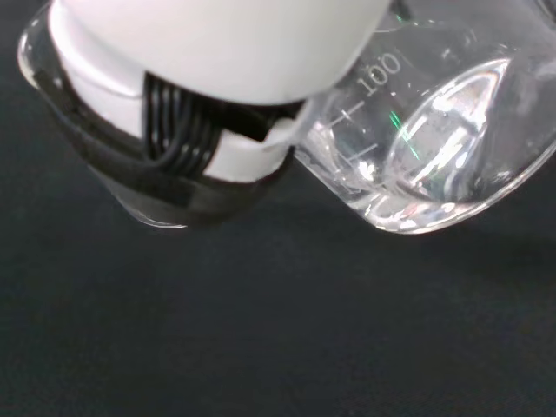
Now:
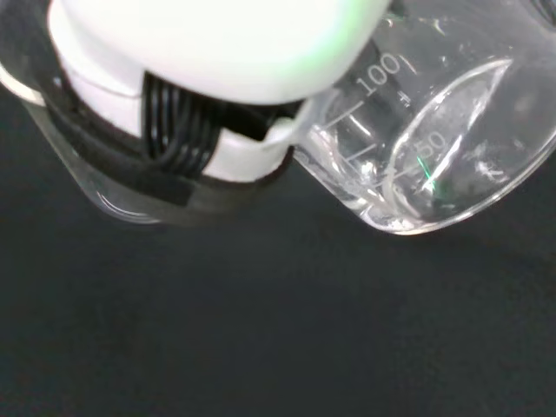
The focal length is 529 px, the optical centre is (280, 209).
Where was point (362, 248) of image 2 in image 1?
[382, 243]
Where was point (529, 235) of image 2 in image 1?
out of view
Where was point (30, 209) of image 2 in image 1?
[79, 226]
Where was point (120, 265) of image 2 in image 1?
[153, 269]
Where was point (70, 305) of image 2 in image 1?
[108, 305]
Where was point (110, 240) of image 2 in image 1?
[146, 247]
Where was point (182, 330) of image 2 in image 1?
[208, 325]
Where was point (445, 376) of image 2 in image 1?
[473, 363]
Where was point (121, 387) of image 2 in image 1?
[150, 377]
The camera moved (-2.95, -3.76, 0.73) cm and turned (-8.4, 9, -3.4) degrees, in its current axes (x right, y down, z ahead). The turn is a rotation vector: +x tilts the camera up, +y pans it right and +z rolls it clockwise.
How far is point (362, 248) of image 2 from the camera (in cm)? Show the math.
Match in image 1: (382, 243)
Lens distortion: small
Corrected for the turn = (382, 243) rotated by (8.4, -9, 3.4) degrees = (298, 169)
Shift in y = 169 − 248 = -79 px
Pixels from centre = 169 − 209 = -40 px
Depth = (focal length × move down − pixels from centre × move ahead) / shift = (529 × (-3.76) − (-40) × 0.73) / (-79) = (-1989.04 − (-29.2)) / (-79) = -1959.84 / (-79) = 24.8 cm
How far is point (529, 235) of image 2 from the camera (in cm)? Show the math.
Match in image 1: out of view, so can't triangulate
Estimated depth ≈ 25.3 cm
